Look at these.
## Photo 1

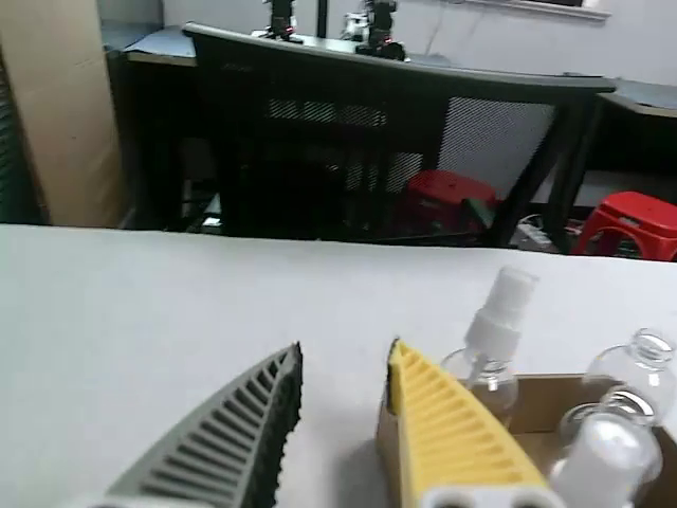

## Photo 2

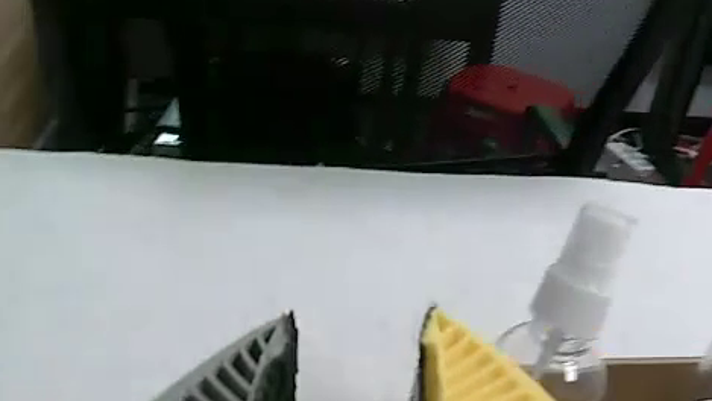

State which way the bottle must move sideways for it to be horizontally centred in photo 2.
left
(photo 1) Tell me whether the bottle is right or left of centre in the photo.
right
